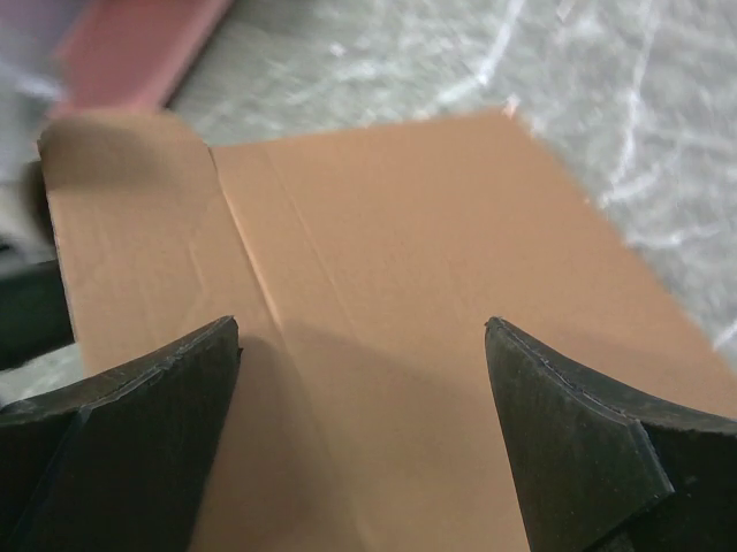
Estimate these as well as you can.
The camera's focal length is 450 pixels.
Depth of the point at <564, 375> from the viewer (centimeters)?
9.4 centimeters.
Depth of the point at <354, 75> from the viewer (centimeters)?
41.0 centimeters.
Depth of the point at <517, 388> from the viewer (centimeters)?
11.7 centimeters.
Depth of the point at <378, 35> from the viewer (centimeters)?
41.7 centimeters.
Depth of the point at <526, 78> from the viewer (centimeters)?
35.6 centimeters.
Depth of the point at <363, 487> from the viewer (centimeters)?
15.6 centimeters.
